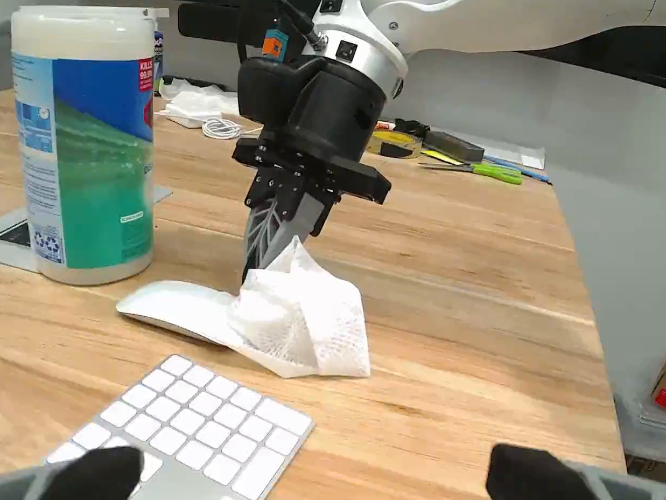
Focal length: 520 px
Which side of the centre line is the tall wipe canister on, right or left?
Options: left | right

left

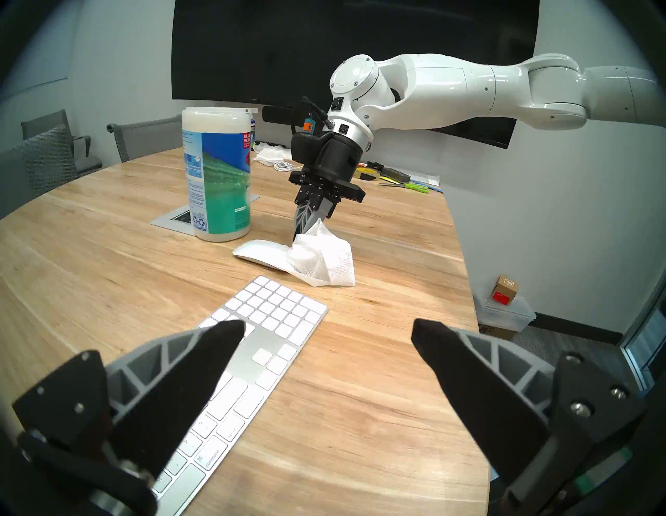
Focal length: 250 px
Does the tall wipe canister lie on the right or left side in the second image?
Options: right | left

left

